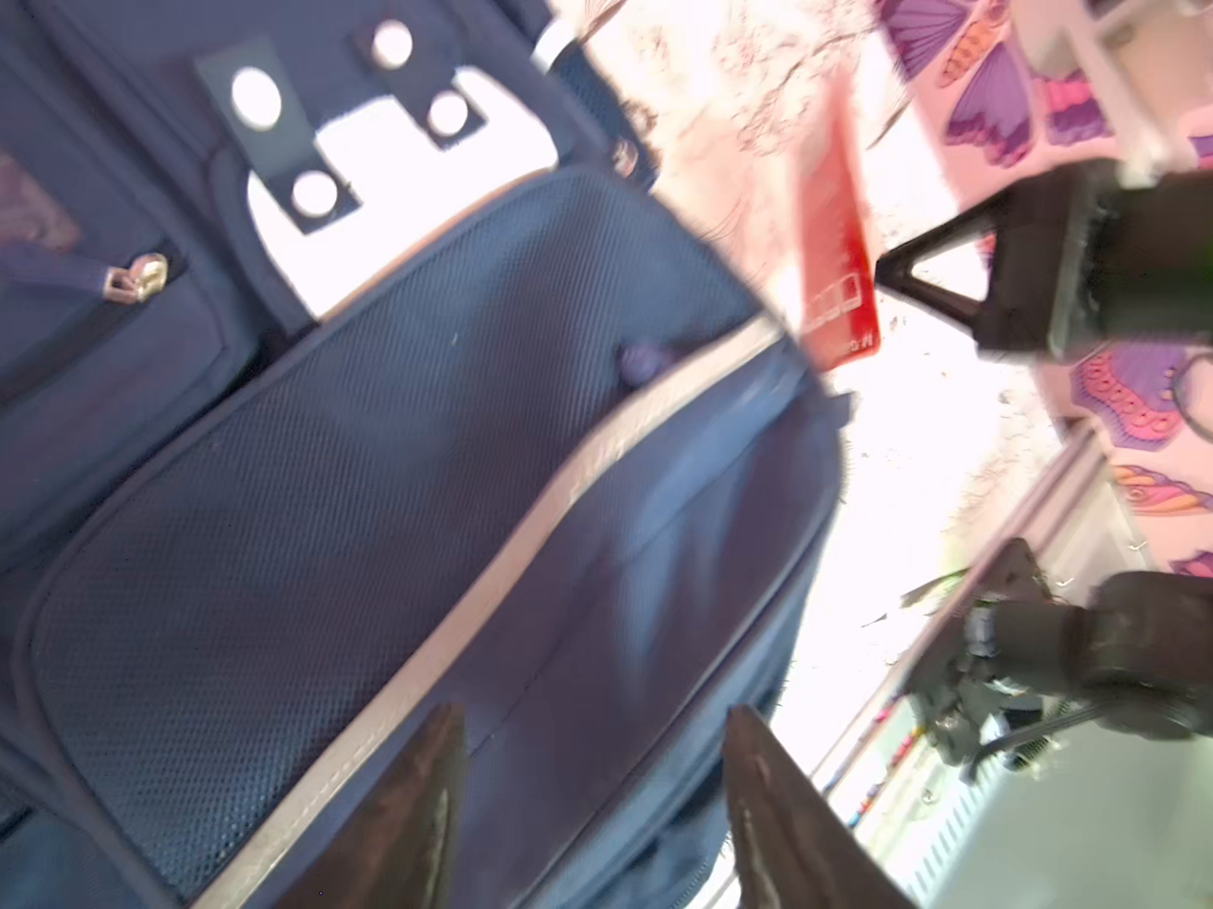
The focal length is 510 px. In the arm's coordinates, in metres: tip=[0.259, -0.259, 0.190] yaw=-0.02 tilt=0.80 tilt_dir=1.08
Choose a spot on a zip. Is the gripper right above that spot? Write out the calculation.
Zip: pixel (26, 263)
Spot straight below the gripper: (483, 667)
Error right in the image ≈ -0.135 m
Error up in the image ≈ 0.112 m
Image right, in the arm's axes = (cos(yaw), sin(yaw)) = (cos(-0.02), sin(-0.02)) = (1.000, -0.020)
Image up, in the arm's axes = (-sin(yaw), cos(yaw)) = (0.020, 1.000)
Move = error right × image right + error up × image up = -0.135 × (1.000, -0.020) + 0.112 × (0.020, 1.000) = (-0.133, 0.115) m
Goal = tip + move = (0.259, -0.259) + (-0.133, 0.115) = (0.126, -0.144) m
Distance to move = √((-0.133)² + 0.115²) = 0.176 m
Lined up (within 0.02 m)? 0.176 ≥ 0.02, so no
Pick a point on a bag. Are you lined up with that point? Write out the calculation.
Bag: pixel (502, 506)
Spot straight below the gripper: (483, 667)
Error right in the image ≈ 0.005 m
Error up in the image ≈ 0.049 m
Image right, in the arm's axes = (cos(yaw), sin(yaw)) = (cos(-0.02), sin(-0.02)) = (1.000, -0.020)
Image up, in the arm's axes = (-sin(yaw), cos(yaw)) = (0.020, 1.000)
Move = error right × image right + error up × image up = 0.005 × (1.000, -0.020) + 0.049 × (0.020, 1.000) = (0.006, 0.049) m
Goal = tip + move = (0.259, -0.259) + (0.006, 0.049) = (0.265, -0.210) m
Distance to move = √(0.006² + 0.049²) = 0.049 m
Lined up (within 0.02 m)? 0.049 ≥ 0.02, so no
